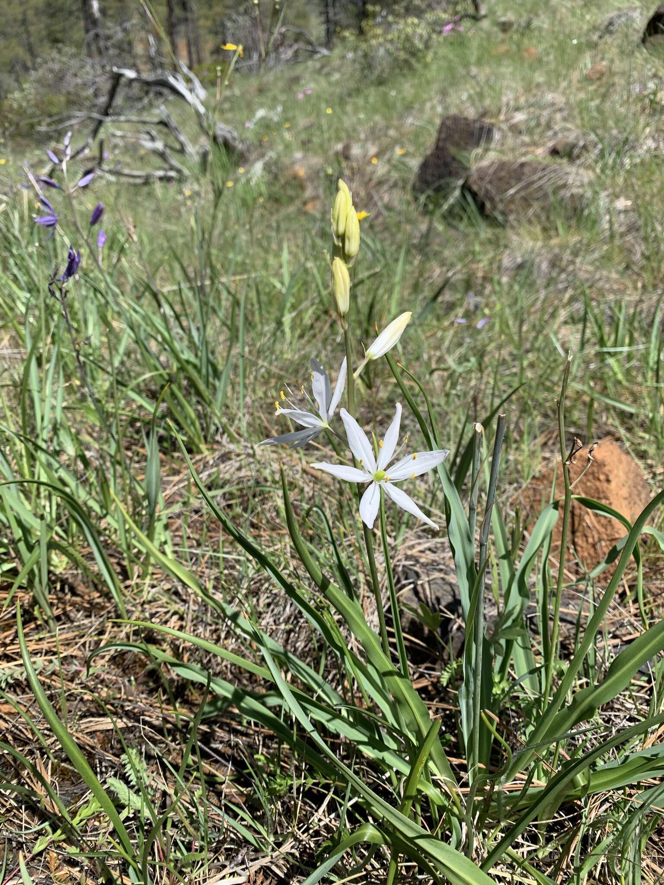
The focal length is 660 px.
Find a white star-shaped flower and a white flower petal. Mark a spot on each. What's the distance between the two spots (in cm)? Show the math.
White star-shaped flower: at (382, 468), depth ≈ 37.9 cm
White flower petal: at (390, 440), depth ≈ 37.0 cm
Gap in the image plane ≈ 1.6 cm
Depth gap = 37.9 − 37.0 = 0.9 cm
Distance = √(gap in the image plane² + depth gap²) = √(1.6² + 0.9²) = 1.8 cm
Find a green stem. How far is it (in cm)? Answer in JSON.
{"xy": [479, 596], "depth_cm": 38.3}
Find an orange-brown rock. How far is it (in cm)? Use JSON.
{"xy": [599, 487], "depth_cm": 67.9}
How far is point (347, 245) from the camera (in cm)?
36.8
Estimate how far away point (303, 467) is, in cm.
76.2
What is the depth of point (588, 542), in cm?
66.7
